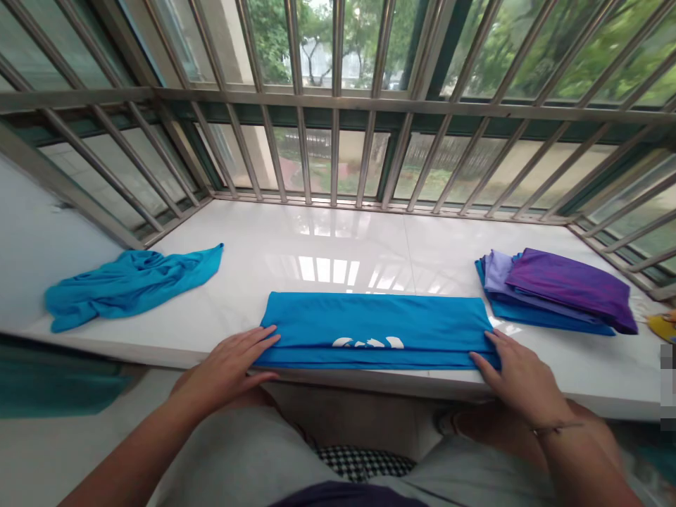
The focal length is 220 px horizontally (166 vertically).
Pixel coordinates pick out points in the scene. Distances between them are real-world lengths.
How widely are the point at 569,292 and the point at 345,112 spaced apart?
81.1 centimetres

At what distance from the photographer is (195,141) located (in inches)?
29.36

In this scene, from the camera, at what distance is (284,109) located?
22.80 inches

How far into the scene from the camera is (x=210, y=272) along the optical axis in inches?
23.30

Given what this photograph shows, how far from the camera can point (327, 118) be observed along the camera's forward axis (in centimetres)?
58.9

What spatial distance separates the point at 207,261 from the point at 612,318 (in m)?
0.935

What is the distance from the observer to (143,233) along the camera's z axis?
0.697m

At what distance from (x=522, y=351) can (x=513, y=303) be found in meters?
0.152

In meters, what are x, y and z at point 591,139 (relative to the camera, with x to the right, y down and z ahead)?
(0.686, -0.408, 0.557)

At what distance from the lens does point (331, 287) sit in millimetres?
1533

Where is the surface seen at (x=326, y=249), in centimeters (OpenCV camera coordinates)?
(-6.2, -2.9, 121.3)

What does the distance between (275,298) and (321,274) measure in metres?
0.932

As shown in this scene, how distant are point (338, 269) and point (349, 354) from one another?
91.4cm

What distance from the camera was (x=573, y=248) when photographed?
28.91 inches

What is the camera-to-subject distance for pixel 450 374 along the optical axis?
42.2 centimetres

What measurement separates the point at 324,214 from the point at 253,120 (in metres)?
0.459

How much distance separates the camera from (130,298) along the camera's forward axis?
0.508 meters

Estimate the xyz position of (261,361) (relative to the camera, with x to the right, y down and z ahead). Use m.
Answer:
(-0.148, 0.277, 0.439)
